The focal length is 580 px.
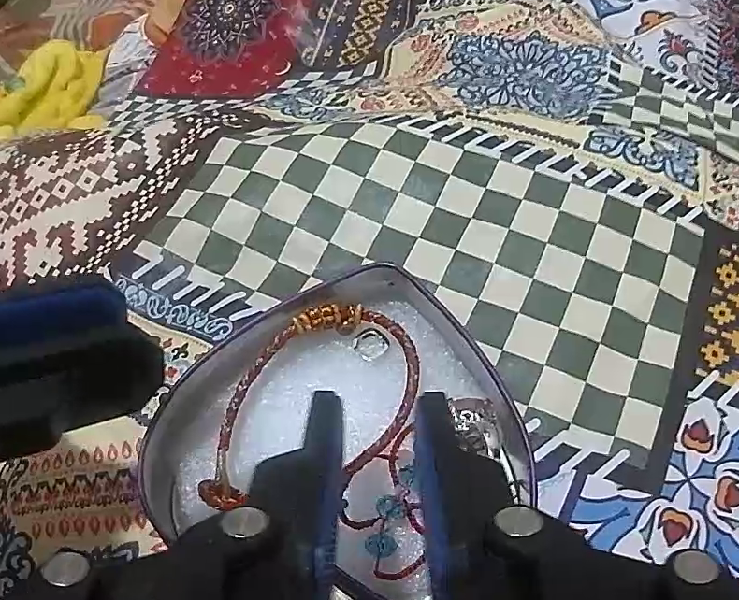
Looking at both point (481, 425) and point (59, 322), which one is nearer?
point (59, 322)

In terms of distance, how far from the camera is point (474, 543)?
0.078 metres

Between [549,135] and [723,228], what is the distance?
0.082 meters

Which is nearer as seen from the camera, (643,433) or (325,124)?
(643,433)

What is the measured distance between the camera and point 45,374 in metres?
0.086

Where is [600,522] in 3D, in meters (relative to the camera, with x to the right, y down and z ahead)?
(0.066, 0.065, 0.150)

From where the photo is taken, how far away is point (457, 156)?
22.2cm

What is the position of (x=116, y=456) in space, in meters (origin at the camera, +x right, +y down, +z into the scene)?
(-0.081, 0.051, 0.170)

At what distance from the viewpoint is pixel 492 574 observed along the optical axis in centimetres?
7.3

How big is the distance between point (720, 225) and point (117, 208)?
0.850 feet

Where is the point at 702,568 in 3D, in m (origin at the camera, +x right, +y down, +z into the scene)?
(0.046, 0.038, 0.065)

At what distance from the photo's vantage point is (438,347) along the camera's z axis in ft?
0.527

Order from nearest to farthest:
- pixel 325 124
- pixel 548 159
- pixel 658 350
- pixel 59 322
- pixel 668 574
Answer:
pixel 668 574 < pixel 59 322 < pixel 658 350 < pixel 548 159 < pixel 325 124

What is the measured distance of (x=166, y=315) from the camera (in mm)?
207

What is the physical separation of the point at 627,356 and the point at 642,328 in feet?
0.042

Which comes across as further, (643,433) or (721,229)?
(721,229)

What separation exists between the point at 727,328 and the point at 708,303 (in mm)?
12

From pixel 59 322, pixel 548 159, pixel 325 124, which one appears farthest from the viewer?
pixel 325 124

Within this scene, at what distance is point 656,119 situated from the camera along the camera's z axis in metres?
0.254

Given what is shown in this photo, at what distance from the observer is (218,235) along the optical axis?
0.218 metres

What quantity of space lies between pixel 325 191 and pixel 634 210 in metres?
0.120

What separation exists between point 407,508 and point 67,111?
0.529 meters

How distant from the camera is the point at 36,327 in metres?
0.090
